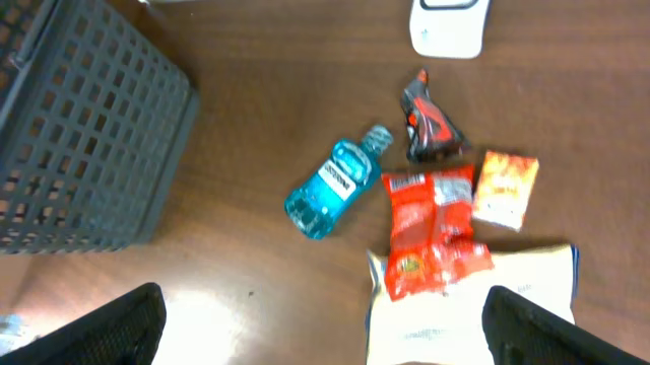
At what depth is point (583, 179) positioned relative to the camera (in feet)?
1.152

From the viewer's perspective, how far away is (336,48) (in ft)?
1.802

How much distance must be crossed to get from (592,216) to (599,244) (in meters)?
0.029

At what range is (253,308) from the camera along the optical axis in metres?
0.478

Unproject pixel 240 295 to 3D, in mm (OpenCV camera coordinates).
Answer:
(-123, 172, 494)

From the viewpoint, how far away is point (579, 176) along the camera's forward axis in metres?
0.354

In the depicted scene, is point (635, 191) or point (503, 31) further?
point (503, 31)

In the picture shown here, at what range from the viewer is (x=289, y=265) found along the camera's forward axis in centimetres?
47.3

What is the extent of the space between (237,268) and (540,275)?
0.397 m

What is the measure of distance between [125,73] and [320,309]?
45.3 centimetres

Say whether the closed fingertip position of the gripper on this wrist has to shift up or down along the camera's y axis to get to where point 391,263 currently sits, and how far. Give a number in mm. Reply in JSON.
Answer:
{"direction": "down", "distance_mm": 56}

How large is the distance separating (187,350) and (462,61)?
588 millimetres

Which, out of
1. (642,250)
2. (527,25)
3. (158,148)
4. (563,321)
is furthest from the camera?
(158,148)

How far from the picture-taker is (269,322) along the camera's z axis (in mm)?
461

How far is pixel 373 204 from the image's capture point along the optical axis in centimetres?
44.5

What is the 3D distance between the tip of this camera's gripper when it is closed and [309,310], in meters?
0.373

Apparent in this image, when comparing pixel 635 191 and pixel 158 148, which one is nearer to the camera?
pixel 635 191

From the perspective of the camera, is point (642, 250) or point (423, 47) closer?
point (642, 250)

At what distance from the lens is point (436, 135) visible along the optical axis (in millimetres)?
409

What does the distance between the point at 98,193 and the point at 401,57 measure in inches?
19.84

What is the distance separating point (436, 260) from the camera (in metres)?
0.337

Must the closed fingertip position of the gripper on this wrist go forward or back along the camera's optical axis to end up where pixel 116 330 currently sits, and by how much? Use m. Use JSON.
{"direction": "back", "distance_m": 0.021}

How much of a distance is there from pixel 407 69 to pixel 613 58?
23.5 cm

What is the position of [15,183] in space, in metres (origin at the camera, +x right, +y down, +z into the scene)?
(-0.372, 0.002, 0.396)

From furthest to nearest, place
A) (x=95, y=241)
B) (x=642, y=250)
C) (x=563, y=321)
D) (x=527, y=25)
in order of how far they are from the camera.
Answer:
1. (x=95, y=241)
2. (x=527, y=25)
3. (x=642, y=250)
4. (x=563, y=321)

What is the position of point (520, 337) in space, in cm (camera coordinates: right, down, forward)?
(4.7, 3.7, 7.8)

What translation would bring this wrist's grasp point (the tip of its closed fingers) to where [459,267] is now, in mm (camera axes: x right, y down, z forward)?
(141, 53, 241)
